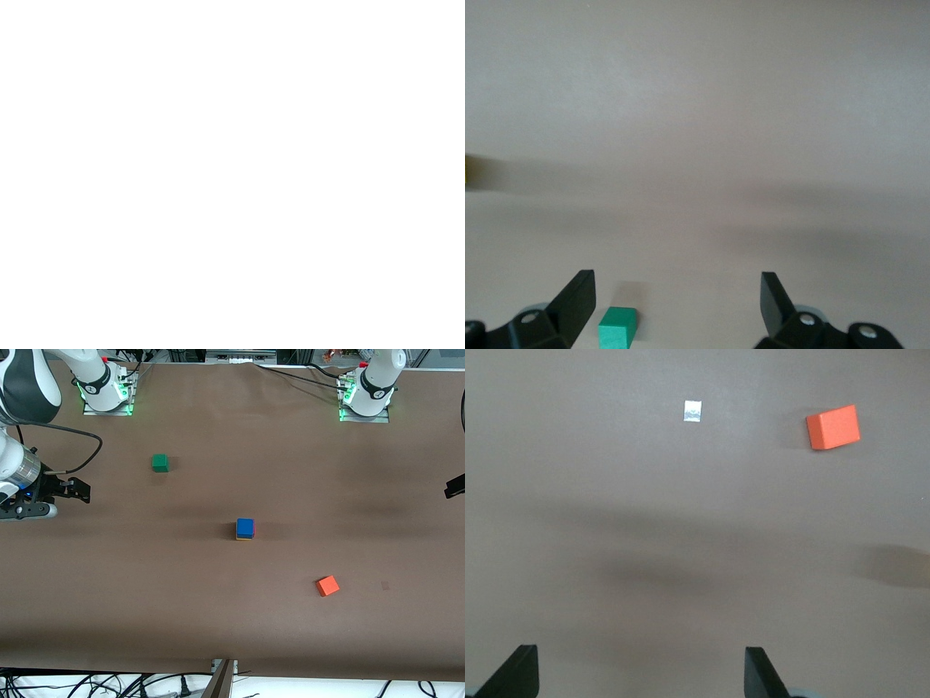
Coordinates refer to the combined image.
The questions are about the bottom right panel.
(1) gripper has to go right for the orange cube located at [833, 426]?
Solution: Yes
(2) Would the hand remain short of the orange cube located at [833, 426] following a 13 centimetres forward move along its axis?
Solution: Yes
